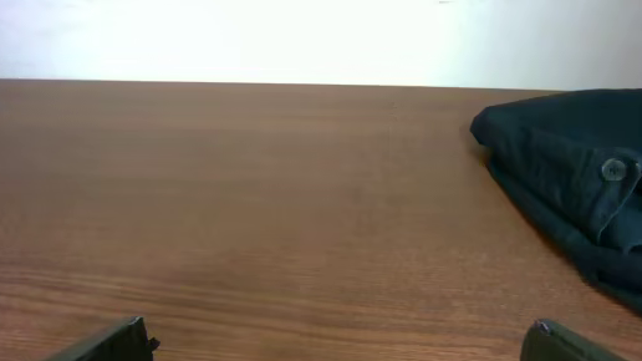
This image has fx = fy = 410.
plain white wall (x, y): (314, 18)
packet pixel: not in view
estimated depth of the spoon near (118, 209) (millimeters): can't see any spoon
camera depth of the spot at (385, 89) (millimeters): 576
